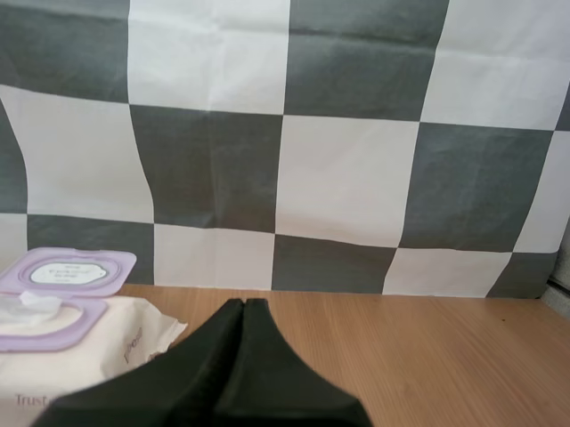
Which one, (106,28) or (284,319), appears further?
(284,319)

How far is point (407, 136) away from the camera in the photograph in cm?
39.2

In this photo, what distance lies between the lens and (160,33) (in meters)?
0.34

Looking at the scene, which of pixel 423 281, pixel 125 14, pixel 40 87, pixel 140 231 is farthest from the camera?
pixel 423 281

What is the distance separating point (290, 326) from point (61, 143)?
332 mm

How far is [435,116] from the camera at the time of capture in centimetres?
38.7

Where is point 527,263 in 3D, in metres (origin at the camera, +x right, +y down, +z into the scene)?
(0.330, 0.064, 0.469)

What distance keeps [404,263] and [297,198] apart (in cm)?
17.4

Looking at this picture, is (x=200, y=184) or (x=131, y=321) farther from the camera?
(x=200, y=184)

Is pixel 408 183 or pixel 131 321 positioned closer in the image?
pixel 131 321

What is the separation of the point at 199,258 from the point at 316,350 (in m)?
0.19

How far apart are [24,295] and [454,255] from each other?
0.47 meters

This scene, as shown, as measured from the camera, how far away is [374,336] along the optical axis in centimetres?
39.4

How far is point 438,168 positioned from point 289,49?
0.22m

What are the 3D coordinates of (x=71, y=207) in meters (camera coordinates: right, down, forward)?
(-0.268, -0.012, 0.426)

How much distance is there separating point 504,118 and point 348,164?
0.19 meters

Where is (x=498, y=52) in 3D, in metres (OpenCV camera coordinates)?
(0.227, -0.178, 0.367)

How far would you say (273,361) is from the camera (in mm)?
71

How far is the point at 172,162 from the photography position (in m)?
0.39

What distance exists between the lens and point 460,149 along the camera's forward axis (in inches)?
15.81

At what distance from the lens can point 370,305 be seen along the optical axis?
45.3cm

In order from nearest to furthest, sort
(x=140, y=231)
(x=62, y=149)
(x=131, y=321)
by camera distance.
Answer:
(x=131, y=321)
(x=62, y=149)
(x=140, y=231)

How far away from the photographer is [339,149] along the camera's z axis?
389 mm
